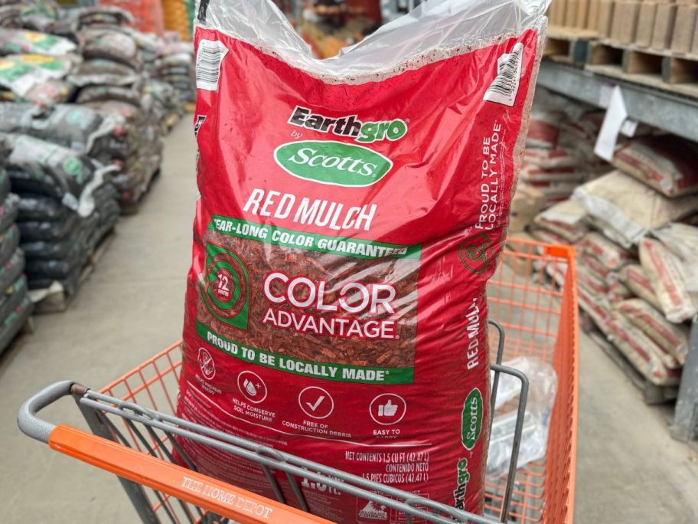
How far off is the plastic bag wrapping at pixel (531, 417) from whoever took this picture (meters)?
1.92 m.
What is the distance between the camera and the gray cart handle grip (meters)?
Looks like 1.34 m.
